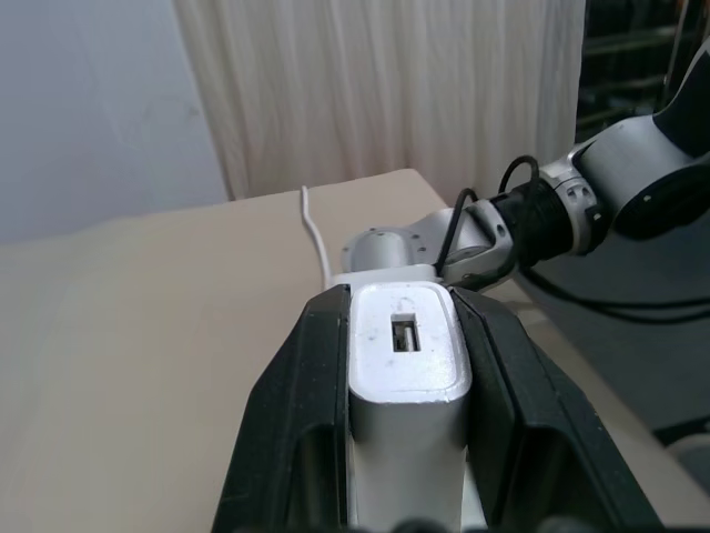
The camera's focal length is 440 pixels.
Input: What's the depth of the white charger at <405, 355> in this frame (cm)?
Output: around 8.0 cm
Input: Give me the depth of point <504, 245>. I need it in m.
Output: around 0.287 m
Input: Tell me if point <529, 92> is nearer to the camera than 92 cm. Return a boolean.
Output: false
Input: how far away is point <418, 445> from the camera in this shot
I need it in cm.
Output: around 7.7 cm
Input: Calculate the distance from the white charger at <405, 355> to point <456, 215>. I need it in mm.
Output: around 227 mm
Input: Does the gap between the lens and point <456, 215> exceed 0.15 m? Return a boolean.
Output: true
